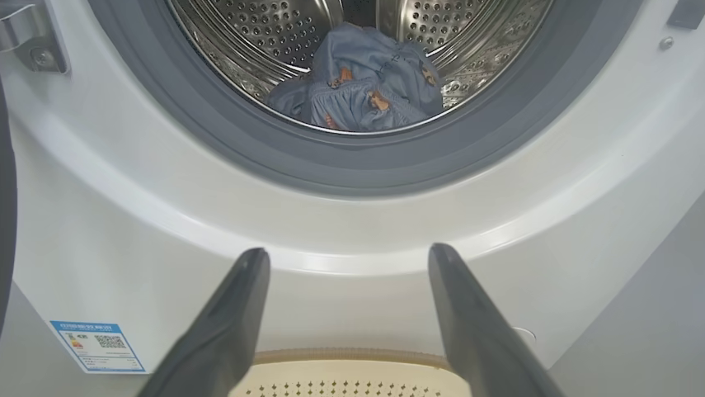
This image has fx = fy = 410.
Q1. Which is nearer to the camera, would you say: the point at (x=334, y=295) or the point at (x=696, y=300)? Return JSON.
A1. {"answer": "point at (x=334, y=295)"}

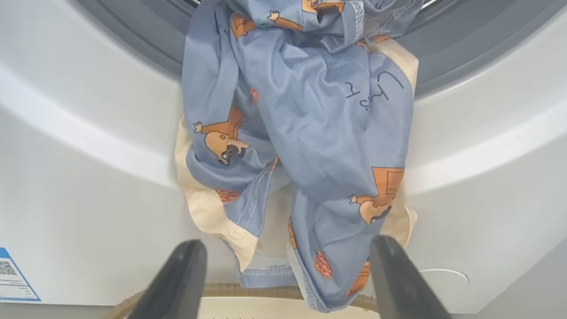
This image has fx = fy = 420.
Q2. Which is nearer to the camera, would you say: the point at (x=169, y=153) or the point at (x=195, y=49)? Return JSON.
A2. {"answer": "point at (x=195, y=49)"}

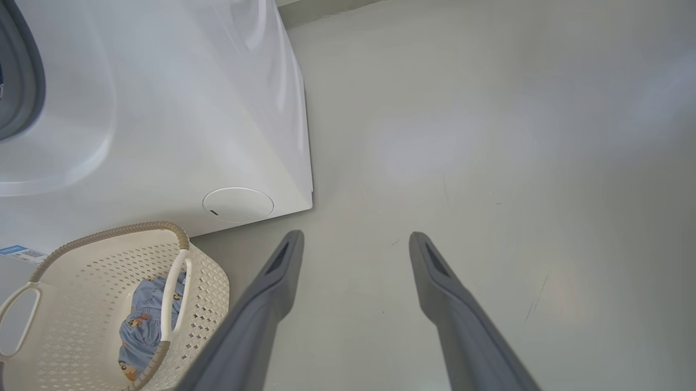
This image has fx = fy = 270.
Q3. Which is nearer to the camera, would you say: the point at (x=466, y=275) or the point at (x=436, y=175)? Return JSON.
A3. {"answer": "point at (x=466, y=275)"}

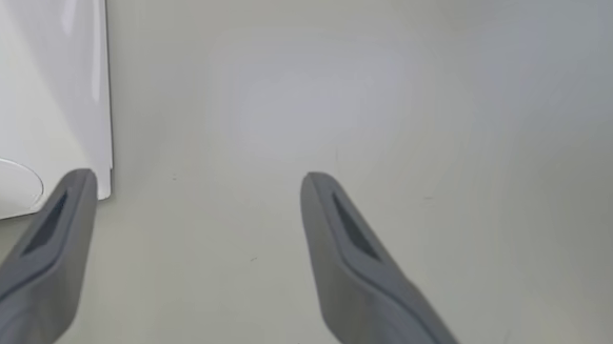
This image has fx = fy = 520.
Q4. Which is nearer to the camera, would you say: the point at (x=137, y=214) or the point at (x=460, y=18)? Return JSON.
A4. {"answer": "point at (x=137, y=214)"}

